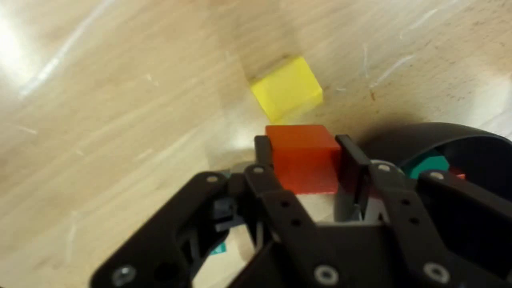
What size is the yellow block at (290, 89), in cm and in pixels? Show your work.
Real span ≈ 4.0 cm
Edges: (262, 107), (314, 76)
Span in pixels = √((314 − 262)² + (107 − 76)²) = 61 px
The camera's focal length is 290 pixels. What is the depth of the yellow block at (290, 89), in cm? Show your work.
Depth = focal length × real span ÷ span in pixels = 290 × 4.0 ÷ 61 = 19.0 cm
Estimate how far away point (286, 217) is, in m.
0.087
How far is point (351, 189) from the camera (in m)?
0.140
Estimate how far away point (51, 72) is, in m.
0.186
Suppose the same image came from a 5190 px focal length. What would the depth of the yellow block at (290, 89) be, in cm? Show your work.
Depth = focal length × real span ÷ span in pixels = 5190 × 4.0 ÷ 61 = 340.3 cm
